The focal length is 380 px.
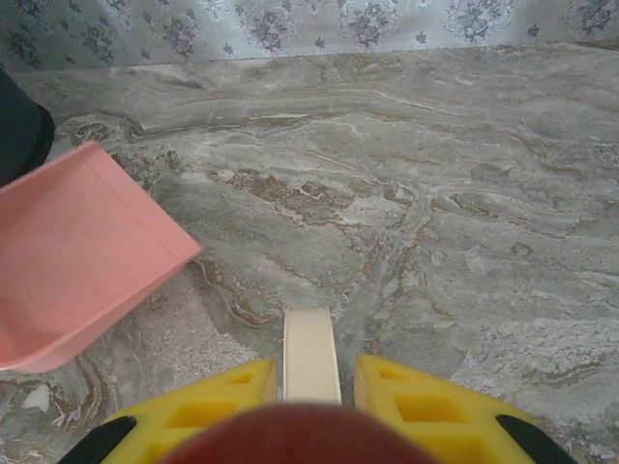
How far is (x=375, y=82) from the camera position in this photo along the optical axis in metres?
0.41

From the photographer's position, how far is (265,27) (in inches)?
17.29

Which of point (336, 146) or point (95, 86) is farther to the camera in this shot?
point (95, 86)

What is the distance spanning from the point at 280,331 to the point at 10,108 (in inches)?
14.99

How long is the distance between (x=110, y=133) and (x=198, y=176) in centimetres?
14.5

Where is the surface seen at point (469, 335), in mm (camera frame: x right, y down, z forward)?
(108, 71, 256)

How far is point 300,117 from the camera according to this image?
40.1 cm

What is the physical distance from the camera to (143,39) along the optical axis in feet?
1.55

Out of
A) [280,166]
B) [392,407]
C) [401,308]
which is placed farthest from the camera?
[280,166]

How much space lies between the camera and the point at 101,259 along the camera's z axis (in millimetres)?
254

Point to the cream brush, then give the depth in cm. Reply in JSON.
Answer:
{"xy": [310, 353], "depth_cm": 16.4}

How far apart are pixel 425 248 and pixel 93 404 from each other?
270mm

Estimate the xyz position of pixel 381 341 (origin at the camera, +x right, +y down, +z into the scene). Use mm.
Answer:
(49, 76, 262)

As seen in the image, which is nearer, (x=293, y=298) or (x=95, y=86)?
(x=293, y=298)

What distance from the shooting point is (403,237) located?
305 mm

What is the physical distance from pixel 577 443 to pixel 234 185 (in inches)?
12.49

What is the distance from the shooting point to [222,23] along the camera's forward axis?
0.44m

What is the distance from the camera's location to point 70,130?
0.45 metres
